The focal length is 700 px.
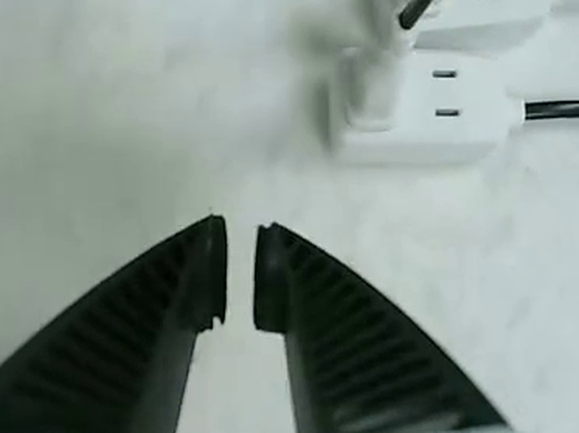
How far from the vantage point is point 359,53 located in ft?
0.665

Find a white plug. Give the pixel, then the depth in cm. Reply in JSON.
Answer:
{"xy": [385, 62], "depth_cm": 18.8}

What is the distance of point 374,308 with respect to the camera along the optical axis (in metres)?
0.112

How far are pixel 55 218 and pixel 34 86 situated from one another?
0.044m

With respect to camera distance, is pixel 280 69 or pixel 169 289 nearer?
pixel 169 289

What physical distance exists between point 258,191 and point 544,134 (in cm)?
9.0

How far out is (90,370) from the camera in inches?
3.76

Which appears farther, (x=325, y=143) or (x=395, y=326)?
(x=325, y=143)

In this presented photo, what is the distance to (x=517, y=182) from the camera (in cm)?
21.3

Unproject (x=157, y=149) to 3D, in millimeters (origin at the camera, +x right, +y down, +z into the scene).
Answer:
(-41, -20, 213)

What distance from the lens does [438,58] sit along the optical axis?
20.6 centimetres

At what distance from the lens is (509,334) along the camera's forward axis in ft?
0.665

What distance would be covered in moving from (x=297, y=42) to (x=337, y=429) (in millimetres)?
157

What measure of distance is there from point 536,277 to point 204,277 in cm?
12.0

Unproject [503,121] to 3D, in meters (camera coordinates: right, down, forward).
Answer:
(0.062, -0.028, 0.204)

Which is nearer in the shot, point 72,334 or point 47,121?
point 72,334

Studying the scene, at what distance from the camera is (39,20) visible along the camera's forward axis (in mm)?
223

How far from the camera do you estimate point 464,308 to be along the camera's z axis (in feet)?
0.670
